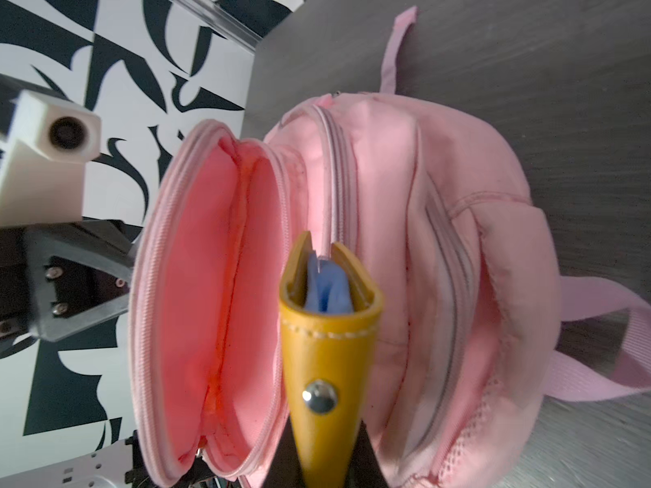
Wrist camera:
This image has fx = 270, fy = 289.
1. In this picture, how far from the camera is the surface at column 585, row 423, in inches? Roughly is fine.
Roughly 6 inches from the viewpoint.
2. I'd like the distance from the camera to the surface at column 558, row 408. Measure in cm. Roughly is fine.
I'd say 17 centimetres.
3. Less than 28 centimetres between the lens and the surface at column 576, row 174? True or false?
true
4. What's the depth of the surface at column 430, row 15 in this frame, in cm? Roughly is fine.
It's about 28 centimetres away.
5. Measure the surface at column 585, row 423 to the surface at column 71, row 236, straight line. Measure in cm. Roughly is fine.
32 centimetres or so.
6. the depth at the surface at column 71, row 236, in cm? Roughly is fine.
16 centimetres, roughly.
